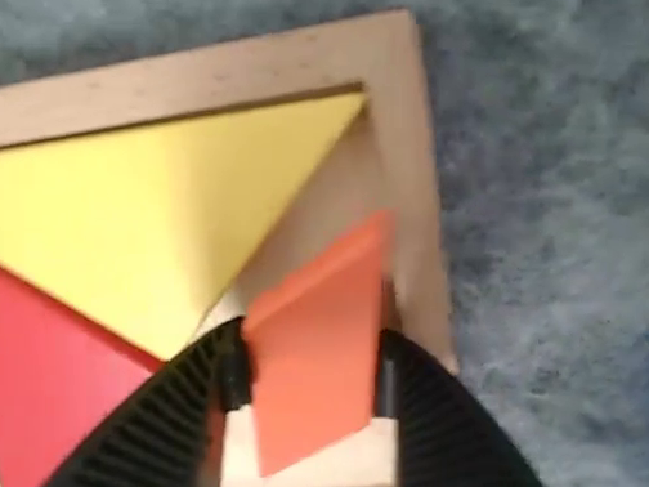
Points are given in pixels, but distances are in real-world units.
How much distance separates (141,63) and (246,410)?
0.086 meters

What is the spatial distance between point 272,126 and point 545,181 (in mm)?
56

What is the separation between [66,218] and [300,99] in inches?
2.19

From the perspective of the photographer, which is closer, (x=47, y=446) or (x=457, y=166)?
(x=457, y=166)

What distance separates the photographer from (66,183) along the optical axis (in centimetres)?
11.8

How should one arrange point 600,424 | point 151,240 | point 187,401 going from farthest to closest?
point 600,424 > point 151,240 > point 187,401

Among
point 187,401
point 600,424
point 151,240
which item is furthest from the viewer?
point 600,424

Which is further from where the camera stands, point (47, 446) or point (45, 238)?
point (47, 446)

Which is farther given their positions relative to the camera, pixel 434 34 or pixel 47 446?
pixel 47 446

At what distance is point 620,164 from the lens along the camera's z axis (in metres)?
0.117

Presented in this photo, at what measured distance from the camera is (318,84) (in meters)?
0.106

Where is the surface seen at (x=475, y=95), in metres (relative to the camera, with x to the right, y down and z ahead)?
(0.029, -0.028, 0.113)

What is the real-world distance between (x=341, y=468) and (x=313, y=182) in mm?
78

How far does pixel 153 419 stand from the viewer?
0.312ft

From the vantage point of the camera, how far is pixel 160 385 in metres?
0.102

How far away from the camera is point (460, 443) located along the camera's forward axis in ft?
0.306

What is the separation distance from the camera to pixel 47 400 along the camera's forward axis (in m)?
0.140

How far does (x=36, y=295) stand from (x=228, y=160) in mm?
55

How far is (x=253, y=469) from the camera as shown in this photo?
155 millimetres

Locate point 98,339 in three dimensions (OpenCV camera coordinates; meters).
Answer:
(-0.051, 0.022, 0.132)

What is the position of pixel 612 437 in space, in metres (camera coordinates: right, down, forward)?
(0.070, 0.047, 0.145)

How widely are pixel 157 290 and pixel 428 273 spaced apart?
0.191 feet

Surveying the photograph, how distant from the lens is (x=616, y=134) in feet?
0.376
